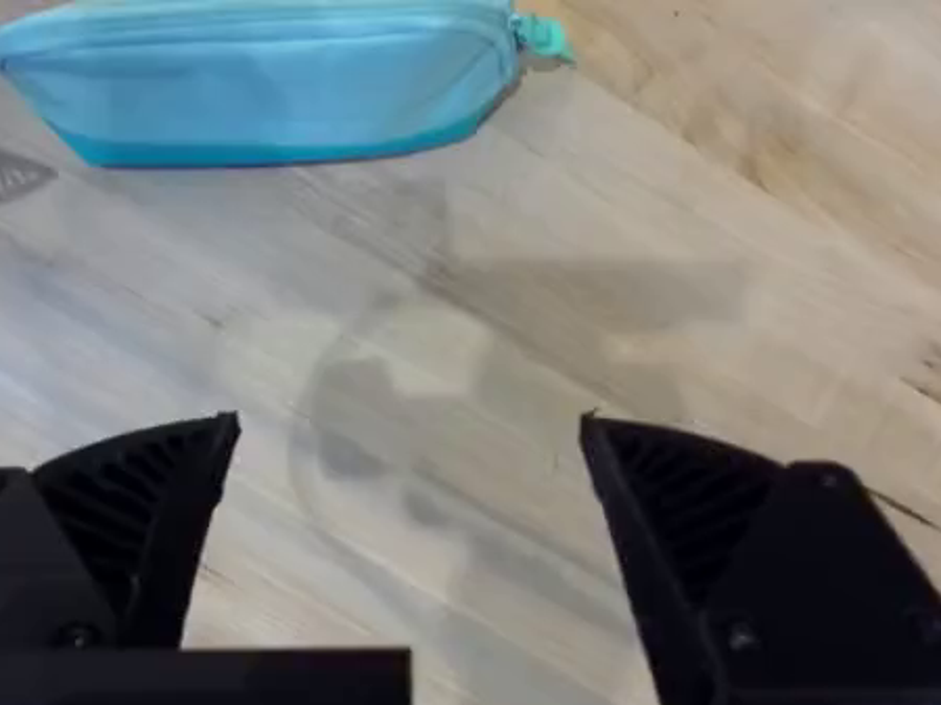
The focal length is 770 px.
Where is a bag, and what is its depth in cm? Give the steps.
Location: (168, 82)
Endpoints: (15, 83), (511, 83)
Size in the image = 511 - 15 = 496 px
Actual size ~ 23.0 cm
Distance from the camera = focal length * actual size / size in the image = 770 * 23.0 / 496 = 35.7 cm
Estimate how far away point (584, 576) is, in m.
0.429
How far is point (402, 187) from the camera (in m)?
0.405
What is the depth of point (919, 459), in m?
0.416
